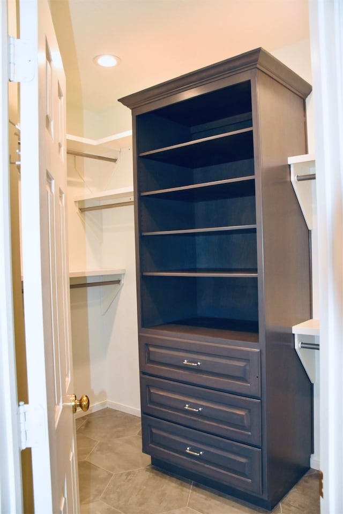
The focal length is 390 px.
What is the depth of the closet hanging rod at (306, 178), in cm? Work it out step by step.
Edges: (296, 178), (315, 176)
Physical size: about 10.5 cm
Size in the image = sqrt((315 - 296)^2 + (178 - 176)^2) = 19 px
Distance from the camera = focal length * physical size / size in the image = 390 * 10.5 / 19 = 215.5 cm
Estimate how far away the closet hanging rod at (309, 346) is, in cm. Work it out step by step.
Edges: (299, 344), (319, 347)
Physical size: about 11.1 cm
Size in the image = sqrt((319 - 299)^2 + (347 - 344)^2) = 20 px
Distance from the camera = focal length * physical size / size in the image = 390 * 11.1 / 20 = 216.4 cm
